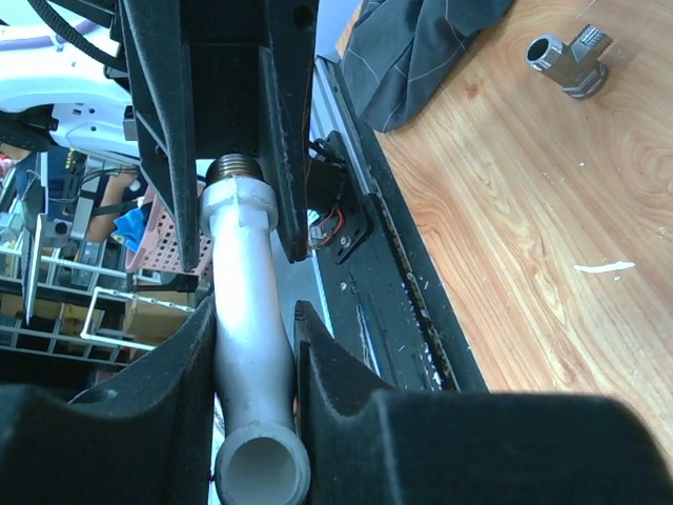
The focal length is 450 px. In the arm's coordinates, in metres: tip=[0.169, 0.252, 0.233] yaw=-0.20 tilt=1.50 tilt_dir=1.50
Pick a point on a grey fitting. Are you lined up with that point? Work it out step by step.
Grey fitting: at (570, 63)
Going straight down, the gripper lands at: (633, 394)
Offset right in the picture ≈ 0.055 m (measured in the arm's xy plane; from this camera angle, the point appears left of the landing spot)
Offset up in the picture ≈ 0.192 m
Picture right, in the arm's axes = (cos(yaw), sin(yaw)) = (cos(-0.20), sin(-0.20)) = (0.980, -0.199)
Picture up, in the arm's axes = (-sin(yaw), cos(yaw)) = (0.199, 0.980)
Move = offset right × picture right + offset up × picture up = 0.055 × (0.980, -0.199) + 0.192 × (0.199, 0.980) = (0.092, 0.177) m
New position = tip + move = (0.169, 0.252) + (0.092, 0.177) = (0.261, 0.429) m
Length of the move = √(0.092² + 0.177²) = 0.199 m
Lined up (within 0.02 m)? 0.199 ≥ 0.02, so no
